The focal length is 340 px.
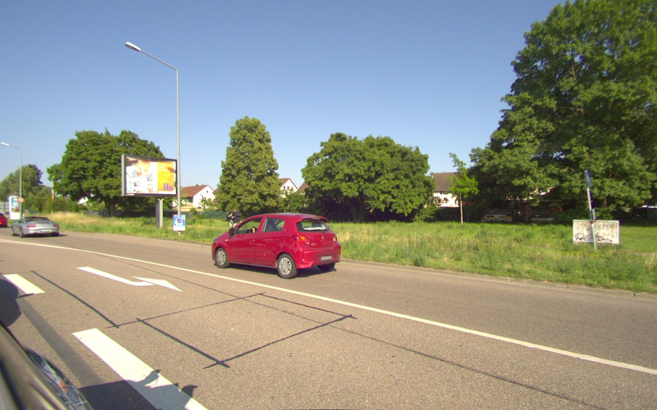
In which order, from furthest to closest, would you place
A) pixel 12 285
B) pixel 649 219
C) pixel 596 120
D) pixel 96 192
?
pixel 96 192 > pixel 649 219 > pixel 596 120 > pixel 12 285

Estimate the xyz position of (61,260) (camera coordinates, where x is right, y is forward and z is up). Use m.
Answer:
(-8.38, 10.91, -1.76)

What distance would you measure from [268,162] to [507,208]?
31637 millimetres

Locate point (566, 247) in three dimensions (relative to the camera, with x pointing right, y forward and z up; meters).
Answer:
(9.09, 12.76, -1.60)

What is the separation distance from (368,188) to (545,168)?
16.0 metres

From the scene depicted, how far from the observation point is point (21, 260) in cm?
1091

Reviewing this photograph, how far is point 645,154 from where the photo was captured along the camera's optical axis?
29424 millimetres

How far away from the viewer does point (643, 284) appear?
640cm

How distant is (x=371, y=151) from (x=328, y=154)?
4957mm

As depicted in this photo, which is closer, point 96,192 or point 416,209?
point 416,209

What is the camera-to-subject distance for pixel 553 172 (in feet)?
95.4

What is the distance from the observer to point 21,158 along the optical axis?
38285 mm

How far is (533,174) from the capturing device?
30857 mm

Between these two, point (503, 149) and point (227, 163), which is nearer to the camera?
point (503, 149)

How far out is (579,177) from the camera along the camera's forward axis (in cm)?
2694

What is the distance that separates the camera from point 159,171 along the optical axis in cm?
2535

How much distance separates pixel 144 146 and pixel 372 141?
4126 centimetres

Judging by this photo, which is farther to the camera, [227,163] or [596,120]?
[227,163]

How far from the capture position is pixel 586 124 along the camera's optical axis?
29.7 m

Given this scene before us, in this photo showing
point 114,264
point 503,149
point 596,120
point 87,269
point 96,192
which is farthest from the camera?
point 96,192

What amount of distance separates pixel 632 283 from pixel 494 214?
39012 mm

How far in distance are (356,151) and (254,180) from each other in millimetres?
22432

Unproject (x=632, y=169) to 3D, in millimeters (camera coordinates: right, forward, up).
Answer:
(23182, 25589, 2523)
